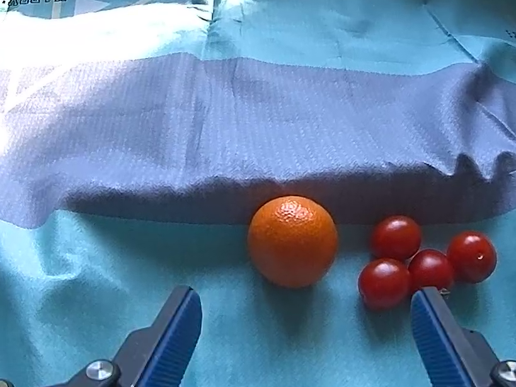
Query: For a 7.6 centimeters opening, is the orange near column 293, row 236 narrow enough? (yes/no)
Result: yes
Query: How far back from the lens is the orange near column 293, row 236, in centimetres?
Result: I'd estimate 17.7 centimeters.
